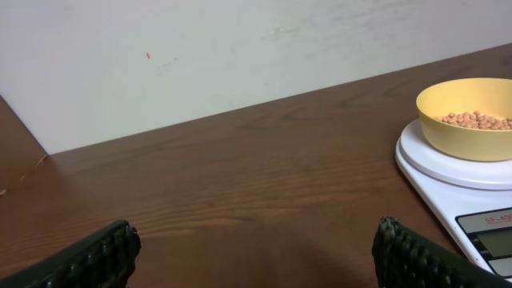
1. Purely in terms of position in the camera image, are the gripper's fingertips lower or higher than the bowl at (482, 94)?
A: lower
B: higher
A
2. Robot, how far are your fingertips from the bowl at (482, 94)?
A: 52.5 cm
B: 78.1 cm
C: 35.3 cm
C
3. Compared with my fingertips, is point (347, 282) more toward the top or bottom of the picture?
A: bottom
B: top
A
